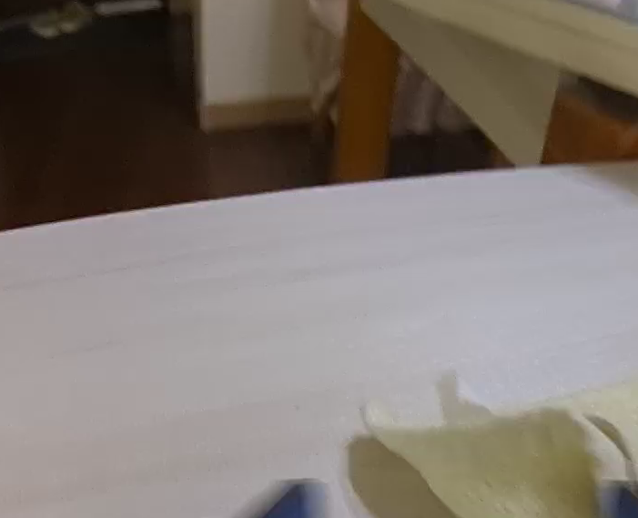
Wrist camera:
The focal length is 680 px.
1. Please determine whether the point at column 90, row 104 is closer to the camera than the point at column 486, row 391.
No.
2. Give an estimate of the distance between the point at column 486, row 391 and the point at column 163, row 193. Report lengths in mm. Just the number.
1514
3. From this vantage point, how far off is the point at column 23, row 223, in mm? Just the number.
1582
